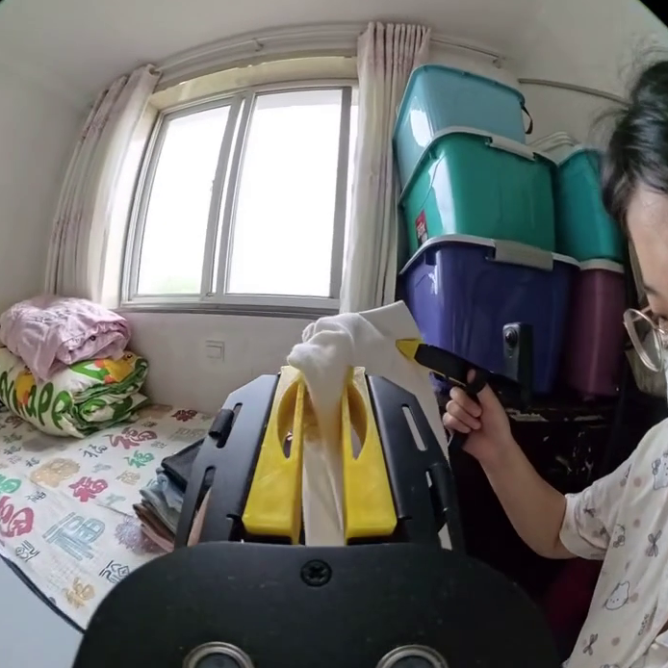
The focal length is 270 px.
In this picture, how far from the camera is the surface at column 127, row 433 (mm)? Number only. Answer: 1158
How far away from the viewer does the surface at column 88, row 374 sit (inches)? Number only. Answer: 43
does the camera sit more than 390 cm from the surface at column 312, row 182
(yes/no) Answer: No
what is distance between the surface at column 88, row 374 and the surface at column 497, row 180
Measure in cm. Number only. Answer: 200
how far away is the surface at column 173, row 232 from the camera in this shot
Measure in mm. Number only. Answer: 1847
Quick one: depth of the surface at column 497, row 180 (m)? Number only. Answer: 0.69
